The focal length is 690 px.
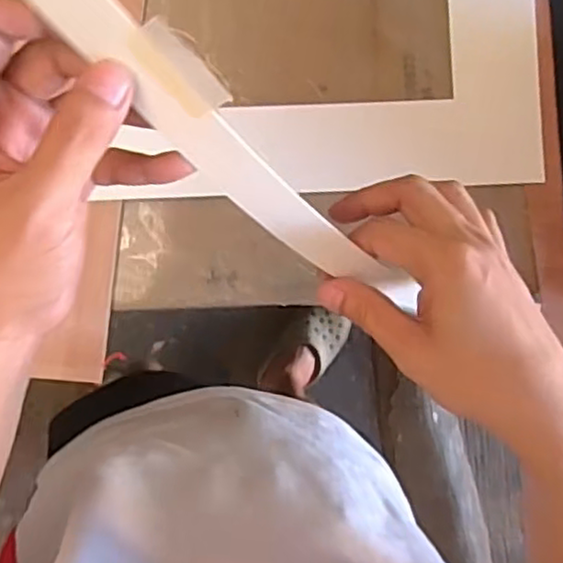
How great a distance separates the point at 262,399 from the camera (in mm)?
630

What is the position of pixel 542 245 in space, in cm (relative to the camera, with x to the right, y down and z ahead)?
(23.7, -3.3, 62.5)

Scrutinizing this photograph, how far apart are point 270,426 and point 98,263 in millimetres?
208

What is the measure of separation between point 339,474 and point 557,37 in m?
0.436

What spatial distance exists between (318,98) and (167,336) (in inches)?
32.93

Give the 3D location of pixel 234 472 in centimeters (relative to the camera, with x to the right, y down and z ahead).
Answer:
(-3.2, 13.0, 48.0)

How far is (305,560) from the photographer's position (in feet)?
1.238

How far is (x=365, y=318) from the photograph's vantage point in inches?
13.53

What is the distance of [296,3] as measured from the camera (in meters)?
0.630

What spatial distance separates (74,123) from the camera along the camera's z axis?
238 millimetres

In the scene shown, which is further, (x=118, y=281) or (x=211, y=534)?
(x=118, y=281)

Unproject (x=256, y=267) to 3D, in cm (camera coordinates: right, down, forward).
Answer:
(-2.3, -1.3, 62.7)

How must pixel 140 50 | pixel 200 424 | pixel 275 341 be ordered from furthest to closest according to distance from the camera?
pixel 275 341, pixel 200 424, pixel 140 50

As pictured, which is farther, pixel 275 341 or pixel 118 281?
pixel 275 341

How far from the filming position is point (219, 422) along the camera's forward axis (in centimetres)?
56.8

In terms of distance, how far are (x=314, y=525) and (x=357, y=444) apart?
21.0 centimetres

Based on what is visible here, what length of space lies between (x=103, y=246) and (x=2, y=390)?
1.094ft

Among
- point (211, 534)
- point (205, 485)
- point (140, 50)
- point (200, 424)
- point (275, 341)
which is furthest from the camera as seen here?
point (275, 341)

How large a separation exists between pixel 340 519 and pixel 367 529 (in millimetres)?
20

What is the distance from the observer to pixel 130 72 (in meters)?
0.248

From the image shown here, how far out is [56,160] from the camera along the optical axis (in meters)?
0.237

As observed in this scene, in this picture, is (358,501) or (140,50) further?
(358,501)

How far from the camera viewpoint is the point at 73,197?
244 millimetres
